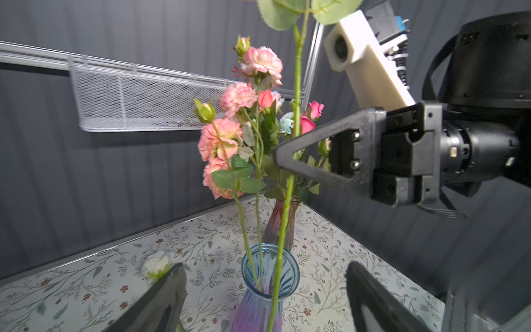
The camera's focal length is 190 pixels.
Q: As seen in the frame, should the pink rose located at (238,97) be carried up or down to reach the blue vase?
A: Down.
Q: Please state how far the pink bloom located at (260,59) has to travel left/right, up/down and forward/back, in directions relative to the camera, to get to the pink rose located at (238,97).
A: Left 36mm, down 60mm and back 3mm.
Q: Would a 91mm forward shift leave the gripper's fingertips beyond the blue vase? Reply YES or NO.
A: NO.
